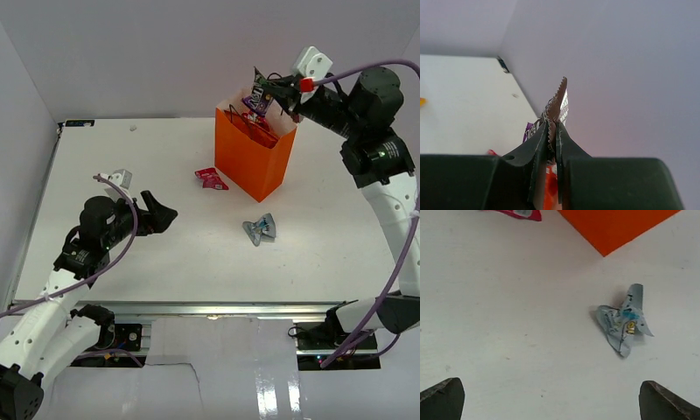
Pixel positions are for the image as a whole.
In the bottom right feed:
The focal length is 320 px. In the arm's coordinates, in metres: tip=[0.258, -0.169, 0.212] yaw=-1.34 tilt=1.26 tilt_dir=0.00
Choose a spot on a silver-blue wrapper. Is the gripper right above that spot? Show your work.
Silver-blue wrapper: pixel (623, 319)
Going straight down, the gripper lands at: (436, 419)
Offset right in the picture ≈ 0.231 m
Offset up in the picture ≈ 0.148 m
Picture right, in the arm's axes = (cos(yaw), sin(yaw)) = (cos(-1.34), sin(-1.34)) = (0.229, -0.973)
Picture up, in the arm's axes = (-sin(yaw), cos(yaw)) = (0.973, 0.229)
Move = offset right * picture right + offset up * picture up = 0.231 * (0.229, -0.973) + 0.148 * (0.973, 0.229) = (0.197, -0.191) m
Target = tip + move = (0.258, -0.169) + (0.197, -0.191) = (0.455, -0.360) m
Length of the move = sqrt(0.197^2 + (-0.191)^2) = 0.274 m
Lined up (within 0.02 m)? 0.274 >= 0.02, so no
